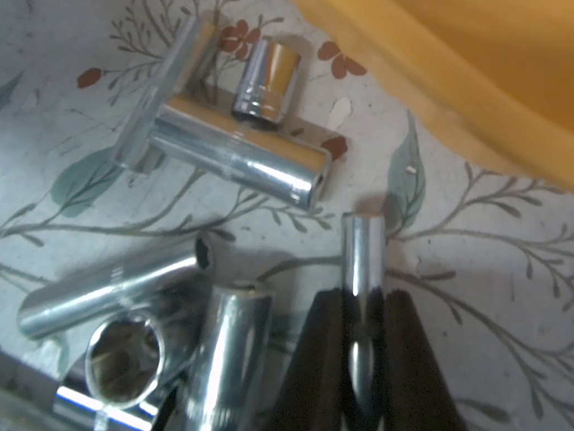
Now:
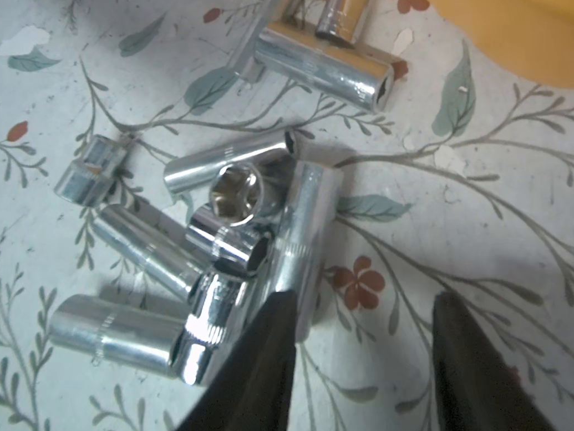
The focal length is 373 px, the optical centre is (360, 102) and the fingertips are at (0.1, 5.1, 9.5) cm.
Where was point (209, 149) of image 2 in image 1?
[88, 271]
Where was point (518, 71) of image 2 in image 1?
[467, 157]
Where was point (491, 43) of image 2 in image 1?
[437, 125]
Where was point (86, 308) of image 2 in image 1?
out of view
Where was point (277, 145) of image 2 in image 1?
[185, 262]
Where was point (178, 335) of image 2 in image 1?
out of view
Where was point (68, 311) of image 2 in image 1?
out of view
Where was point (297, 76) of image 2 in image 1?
[209, 167]
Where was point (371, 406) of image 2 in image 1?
out of view
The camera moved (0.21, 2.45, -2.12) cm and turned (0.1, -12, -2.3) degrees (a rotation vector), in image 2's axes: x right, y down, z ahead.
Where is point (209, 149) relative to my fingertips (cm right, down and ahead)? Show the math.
Match in image 1: (88, 271)
Lens distortion: small
Without the rotation = (88, 271) rotated by (-0.1, 12, 2.3) degrees = (187, 244)
Disparity in y = 244 - 149 = 95 px
Pixels from centre = 244 - 102 = 142 px
Depth = (focal length * move down - pixels from centre * move ahead) / disparity = (373 * 2.45 - 142 * (-2.12)) / 95 = (913.85 - (-301.04)) / 95 = 1214.89 / 95 = 12.8 cm
Right of the camera = (x - centre x) * depth / focal length = (209 - 360) * 12.8 / 373 = -5.2 cm
Down from the camera = (y - centre y) * depth / focal length = (149 - 102) * 12.8 / 373 = 1.6 cm
From the fingertips = (right, down, depth) - fingertips = (-5.2, 1.6, 12.8) - (0.1, 5.1, 9.5) = (-5.3, -3.5, 3.3) cm
Would the fingertips close on that exact spot? no
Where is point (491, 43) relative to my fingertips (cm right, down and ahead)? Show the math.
Match in image 1: (437, 125)
Lens distortion: small
Without the rotation = (437, 125) rotated by (-0.1, 12, 2.3) degrees = (522, 132)
Disparity in y = 132 - 43 = 89 px
Pixels from centre = 132 - 102 = 30 px
Depth = (focal length * move down - pixels from centre * move ahead) / disparity = (373 * 2.45 - 30 * (-2.12)) / 89 = (913.85 - (-63.6)) / 89 = 977.45 / 89 = 11.0 cm
Right of the camera = (x - centre x) * depth / focal length = (491 - 360) * 11.0 / 373 = 3.9 cm
Down from the camera = (y - centre y) * depth / focal length = (43 - 102) * 11.0 / 373 = -1.7 cm
From the fingertips = (right, down, depth) - fingertips = (3.9, -1.7, 11.0) - (0.1, 5.1, 9.5) = (3.8, -6.8, 1.5) cm
Would the fingertips close on that exact spot? no
